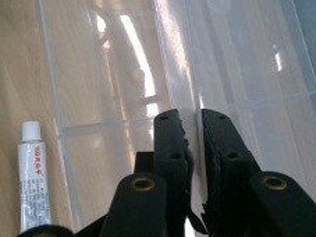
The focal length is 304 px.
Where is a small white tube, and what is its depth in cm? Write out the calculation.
Position in the image: (35, 177)
Edge pixels: (20, 176), (46, 175)
Apparent size = sqrt((46 - 20)^2 + (176 - 175)^2) = 26 px
Actual size: about 1.9 cm
Depth = focal length * actual size / apparent size = 304 * 1.9 / 26 = 22.2 cm
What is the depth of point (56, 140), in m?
0.266
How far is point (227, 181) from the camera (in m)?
0.079
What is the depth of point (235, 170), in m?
0.078
